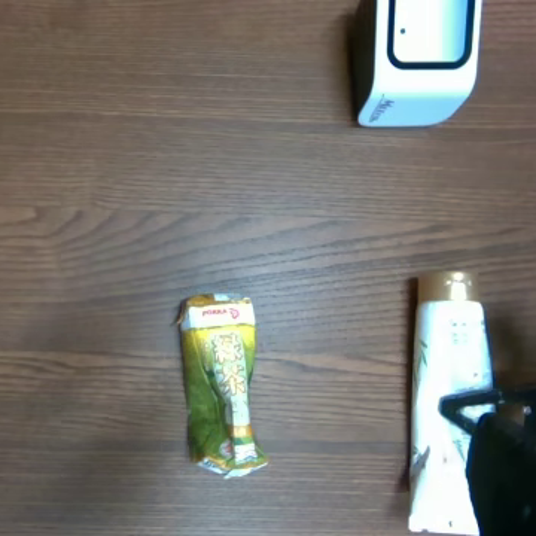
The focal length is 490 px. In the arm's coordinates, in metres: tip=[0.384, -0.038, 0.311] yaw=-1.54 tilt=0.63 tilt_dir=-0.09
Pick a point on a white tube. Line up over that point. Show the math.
White tube: pixel (453, 362)
Where the gripper would land: (170, 372)
Gap right in the image ≈ 0.224 m
Gap up in the image ≈ 0.011 m
Image right, in the arm's axes = (cos(yaw), sin(yaw)) = (cos(-1.54), sin(-1.54)) = (0.031, -1.000)
Image up, in the arm's axes = (-sin(yaw), cos(yaw)) = (1.000, 0.031)
Move = gap right * image right + gap up * image up = 0.224 * (0.031, -1.000) + 0.011 * (1.000, 0.031) = (0.018, -0.224) m
Target = tip + move = (0.384, -0.038) + (0.018, -0.224) = (0.402, -0.262) m
Length of the move = sqrt(0.018^2 + (-0.224)^2) = 0.225 m
Lined up before moving (within 0.02 m)? 0.225 >= 0.02, so no
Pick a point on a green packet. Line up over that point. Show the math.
Green packet: pixel (219, 326)
Where the gripper would land: (170, 372)
Gap right in the image ≈ 0.035 m
Gap up in the image ≈ 0.037 m
Image right, in the arm's axes = (cos(yaw), sin(yaw)) = (cos(-1.54), sin(-1.54)) = (0.031, -1.000)
Image up, in the arm's axes = (-sin(yaw), cos(yaw)) = (1.000, 0.031)
Move = gap right * image right + gap up * image up = 0.035 * (0.031, -1.000) + 0.037 * (1.000, 0.031) = (0.038, -0.034) m
Target = tip + move = (0.384, -0.038) + (0.038, -0.034) = (0.422, -0.072) m
Length of the move = sqrt(0.038^2 + (-0.034)^2) = 0.051 m
Lined up before moving (within 0.02 m)? 0.051 >= 0.02, so no
